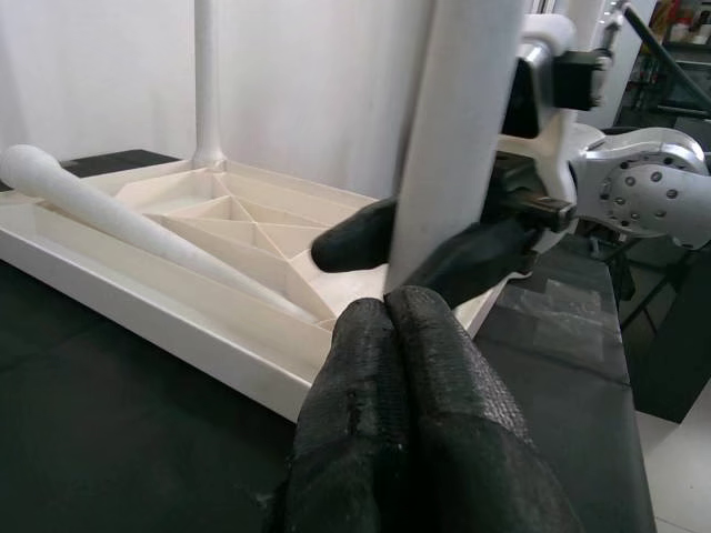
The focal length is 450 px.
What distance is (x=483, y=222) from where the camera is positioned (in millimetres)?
190

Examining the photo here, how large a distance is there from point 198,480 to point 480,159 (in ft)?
0.67

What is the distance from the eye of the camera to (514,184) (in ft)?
0.67

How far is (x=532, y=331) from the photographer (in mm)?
402

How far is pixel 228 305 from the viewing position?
31.2 cm

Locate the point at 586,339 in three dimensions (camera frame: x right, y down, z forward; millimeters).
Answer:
(200, 63, 400)

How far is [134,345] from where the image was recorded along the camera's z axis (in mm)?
313

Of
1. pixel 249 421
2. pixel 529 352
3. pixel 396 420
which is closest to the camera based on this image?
pixel 396 420

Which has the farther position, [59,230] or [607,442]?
[59,230]

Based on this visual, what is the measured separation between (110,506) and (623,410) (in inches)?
12.64

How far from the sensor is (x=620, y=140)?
25.3cm

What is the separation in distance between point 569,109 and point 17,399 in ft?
1.10

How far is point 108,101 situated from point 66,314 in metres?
0.50

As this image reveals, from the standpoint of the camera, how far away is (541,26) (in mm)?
180

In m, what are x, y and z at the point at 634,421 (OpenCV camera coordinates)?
(0.188, 0.105, 0.309)

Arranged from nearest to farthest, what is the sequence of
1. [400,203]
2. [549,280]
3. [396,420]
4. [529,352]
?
[396,420] < [400,203] < [529,352] < [549,280]

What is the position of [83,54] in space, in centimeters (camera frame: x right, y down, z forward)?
(-39.1, -30.4, 64.2)

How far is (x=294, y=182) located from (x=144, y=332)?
311 mm

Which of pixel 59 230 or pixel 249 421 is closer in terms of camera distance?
pixel 249 421

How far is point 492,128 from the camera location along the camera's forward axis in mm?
164

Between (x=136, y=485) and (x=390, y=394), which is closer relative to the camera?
(x=390, y=394)

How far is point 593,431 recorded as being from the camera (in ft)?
0.97

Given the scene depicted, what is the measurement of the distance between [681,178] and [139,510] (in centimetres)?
31.3
